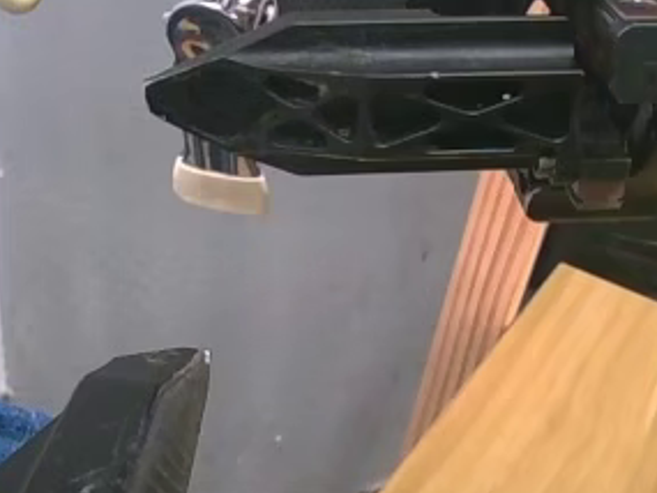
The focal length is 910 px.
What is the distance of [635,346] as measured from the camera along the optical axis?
1.862 feet

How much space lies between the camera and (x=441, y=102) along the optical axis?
15.4cm

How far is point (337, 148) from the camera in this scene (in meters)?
0.16

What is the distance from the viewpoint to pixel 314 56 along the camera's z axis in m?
0.15

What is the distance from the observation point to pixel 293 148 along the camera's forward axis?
0.16m

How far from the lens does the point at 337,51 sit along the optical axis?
0.502 ft

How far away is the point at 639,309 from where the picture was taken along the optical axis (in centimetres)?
60.5

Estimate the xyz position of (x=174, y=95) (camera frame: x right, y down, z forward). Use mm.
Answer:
(-26, -25, 157)

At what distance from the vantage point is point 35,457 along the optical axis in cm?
7.3

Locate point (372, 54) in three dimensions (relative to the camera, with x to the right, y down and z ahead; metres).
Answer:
(0.007, -0.031, 0.152)

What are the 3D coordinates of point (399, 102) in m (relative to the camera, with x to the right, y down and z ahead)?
(0.012, -0.023, 0.153)

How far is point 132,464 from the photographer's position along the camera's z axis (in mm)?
72
